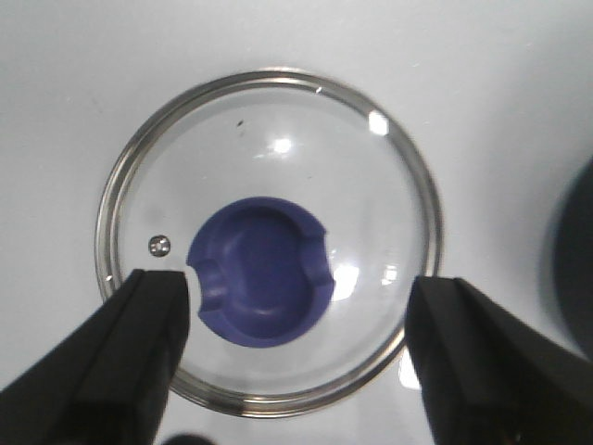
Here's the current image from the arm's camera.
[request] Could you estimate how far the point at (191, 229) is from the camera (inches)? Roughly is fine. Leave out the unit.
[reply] 9
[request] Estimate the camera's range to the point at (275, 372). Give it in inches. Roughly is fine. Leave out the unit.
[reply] 9
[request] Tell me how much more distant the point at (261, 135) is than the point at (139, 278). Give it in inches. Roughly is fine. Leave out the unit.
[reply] 5
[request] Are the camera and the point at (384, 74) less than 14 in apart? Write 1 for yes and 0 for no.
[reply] 1
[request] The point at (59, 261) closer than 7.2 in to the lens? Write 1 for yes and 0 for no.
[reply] 0
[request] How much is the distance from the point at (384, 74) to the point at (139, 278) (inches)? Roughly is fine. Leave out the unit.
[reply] 7
